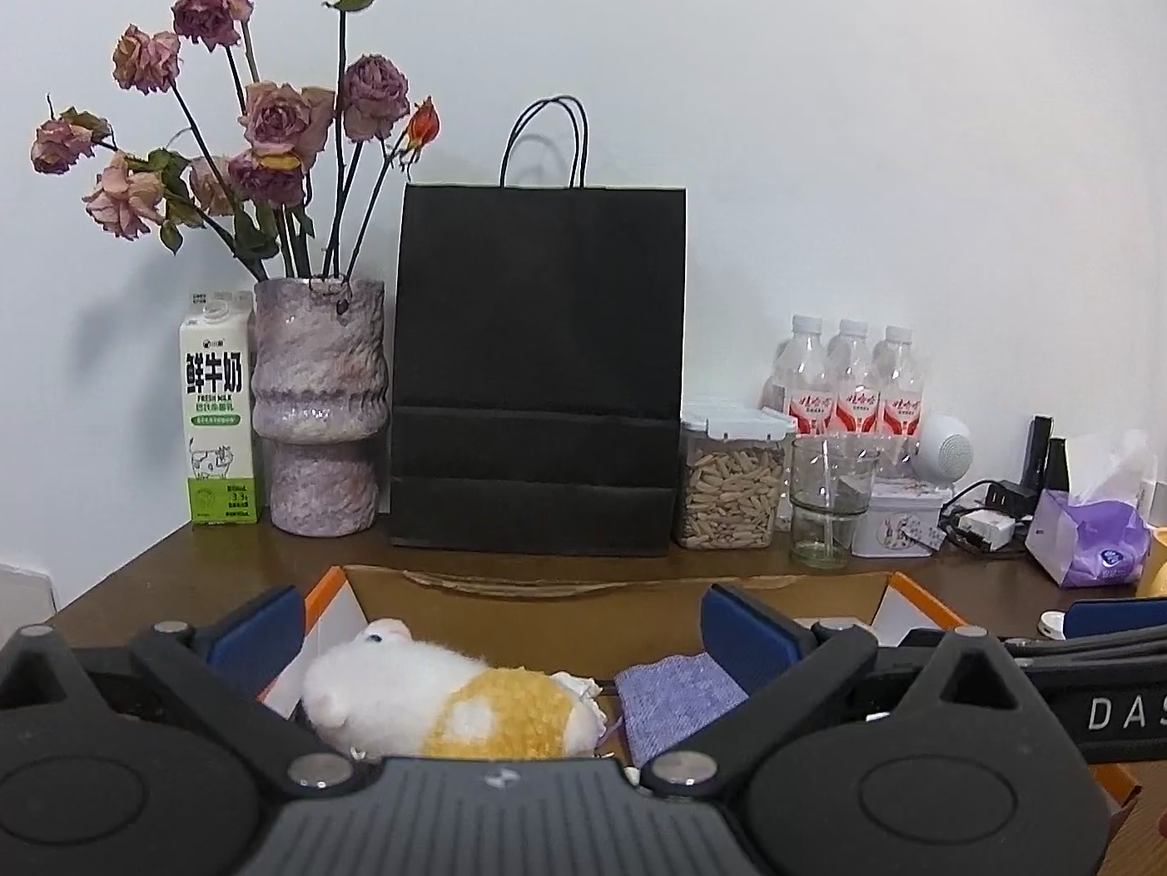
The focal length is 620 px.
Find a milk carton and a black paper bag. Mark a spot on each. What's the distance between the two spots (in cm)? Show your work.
Milk carton: at (219, 420), depth ≈ 56.7 cm
Black paper bag: at (539, 370), depth ≈ 53.2 cm
Gap across the image ≈ 31.3 cm
Depth gap = 56.7 - 53.2 = 3.5 cm
Total distance = √(gap across the image² + depth gap²) = √(31.3² + 3.5²) = 31.5 cm
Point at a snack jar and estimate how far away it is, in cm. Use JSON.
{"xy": [731, 482], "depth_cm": 54.0}
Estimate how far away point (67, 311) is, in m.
0.66
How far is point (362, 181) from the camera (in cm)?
60.4
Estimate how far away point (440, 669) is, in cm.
22.5
